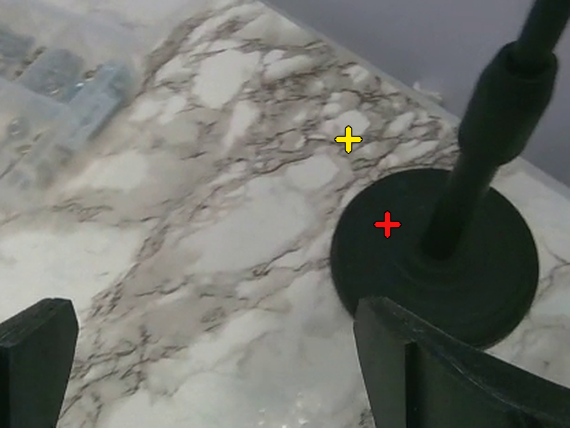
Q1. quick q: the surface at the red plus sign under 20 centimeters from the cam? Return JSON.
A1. {"value": false}

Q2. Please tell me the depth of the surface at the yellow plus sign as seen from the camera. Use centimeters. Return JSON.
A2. {"value_cm": 35.0}

